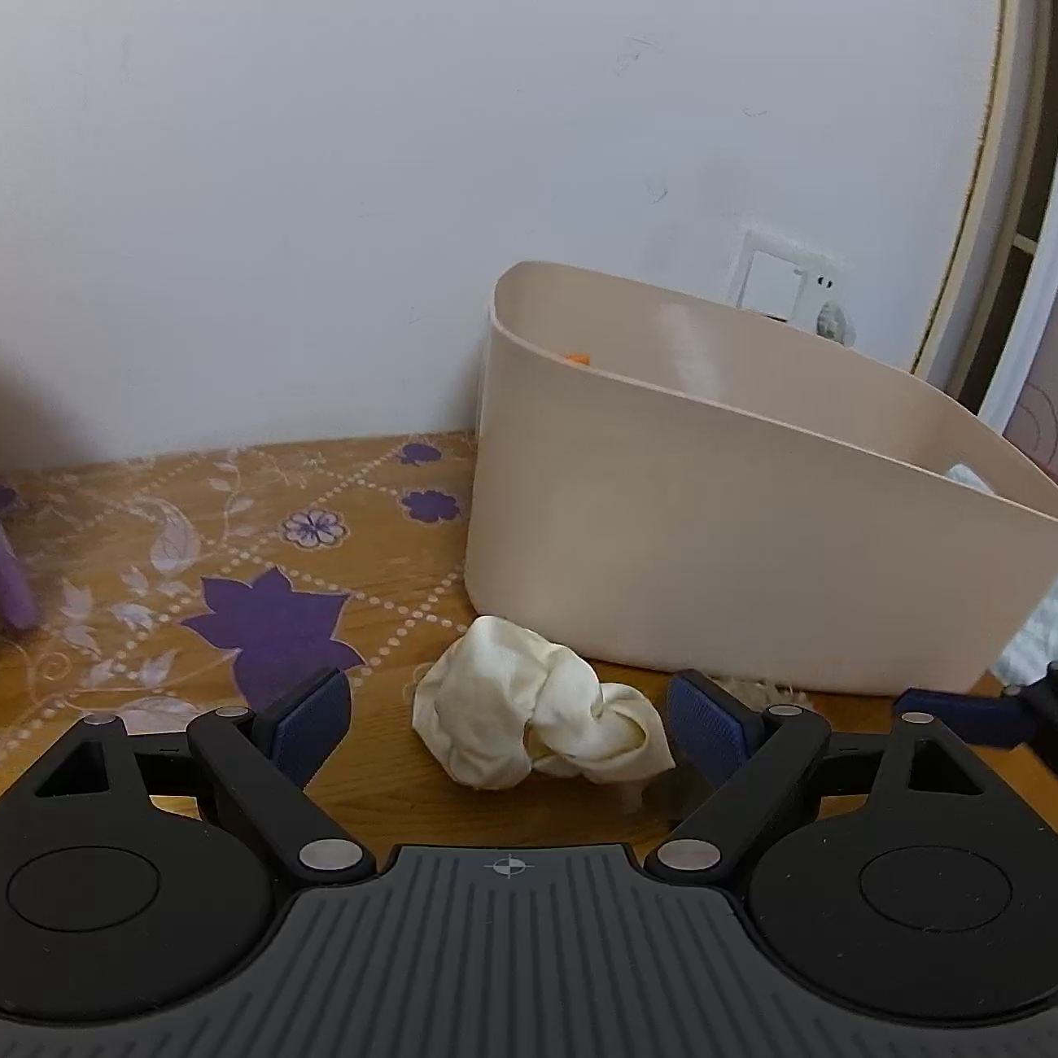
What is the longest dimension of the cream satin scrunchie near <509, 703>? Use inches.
Approximately 2.9 inches.
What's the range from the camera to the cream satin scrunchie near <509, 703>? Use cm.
It's roughly 15.7 centimetres from the lens.
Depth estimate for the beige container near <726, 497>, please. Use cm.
Depth: 17.5 centimetres.
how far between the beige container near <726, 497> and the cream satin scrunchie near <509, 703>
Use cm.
roughly 8.7 centimetres
